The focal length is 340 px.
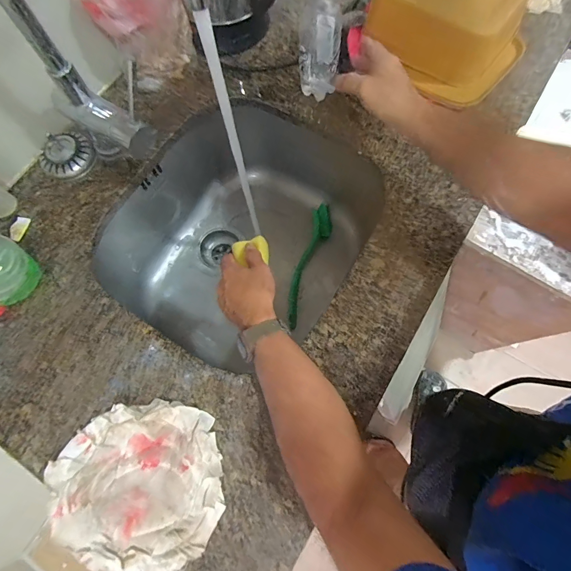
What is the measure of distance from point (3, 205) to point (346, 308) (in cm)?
49.2

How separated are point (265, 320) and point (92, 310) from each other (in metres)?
0.235

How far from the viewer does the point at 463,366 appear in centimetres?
125.3

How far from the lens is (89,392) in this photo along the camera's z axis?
419 millimetres

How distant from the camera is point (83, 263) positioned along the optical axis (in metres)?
0.464

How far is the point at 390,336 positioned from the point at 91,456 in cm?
36.8

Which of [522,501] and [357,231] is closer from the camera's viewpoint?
[522,501]

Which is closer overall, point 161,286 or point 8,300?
point 8,300

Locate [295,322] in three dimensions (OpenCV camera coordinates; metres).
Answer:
(0.018, 0.068, 0.625)

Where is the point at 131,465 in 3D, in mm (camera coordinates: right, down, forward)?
(-168, 196, 377)

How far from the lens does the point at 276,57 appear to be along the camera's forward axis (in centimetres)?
56.6

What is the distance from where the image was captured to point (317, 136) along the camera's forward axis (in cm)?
53.0

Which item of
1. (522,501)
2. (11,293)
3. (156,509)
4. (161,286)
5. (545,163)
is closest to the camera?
(522,501)

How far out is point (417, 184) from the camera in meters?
0.484

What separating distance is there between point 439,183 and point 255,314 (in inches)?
12.38

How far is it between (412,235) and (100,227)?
0.429 m

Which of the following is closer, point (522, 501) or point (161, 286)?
point (522, 501)

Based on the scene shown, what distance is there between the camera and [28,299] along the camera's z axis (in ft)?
1.494

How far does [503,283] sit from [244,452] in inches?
30.02

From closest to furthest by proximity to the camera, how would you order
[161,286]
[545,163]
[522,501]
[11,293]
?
1. [522,501]
2. [545,163]
3. [11,293]
4. [161,286]

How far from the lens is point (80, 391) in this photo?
1.376 ft

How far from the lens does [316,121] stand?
523 millimetres

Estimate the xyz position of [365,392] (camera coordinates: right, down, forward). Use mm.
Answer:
(93, 125, 403)
